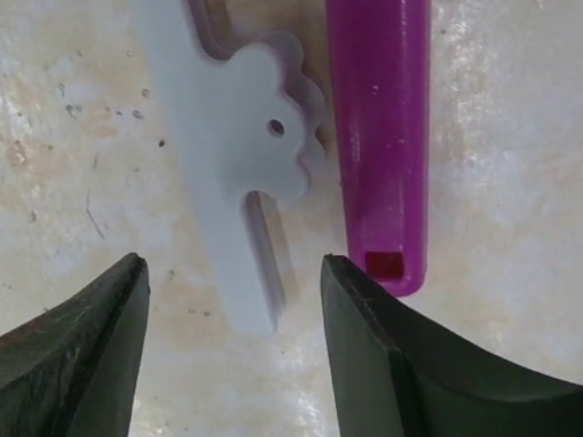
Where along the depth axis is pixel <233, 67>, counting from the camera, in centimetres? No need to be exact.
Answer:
about 15cm
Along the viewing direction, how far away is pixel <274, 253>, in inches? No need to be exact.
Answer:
about 8in
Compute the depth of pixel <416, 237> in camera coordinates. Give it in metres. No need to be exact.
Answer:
about 0.16m
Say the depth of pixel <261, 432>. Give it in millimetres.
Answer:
about 235mm
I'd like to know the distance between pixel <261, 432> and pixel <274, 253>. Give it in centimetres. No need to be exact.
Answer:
about 8cm
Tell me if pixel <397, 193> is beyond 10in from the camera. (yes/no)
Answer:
no
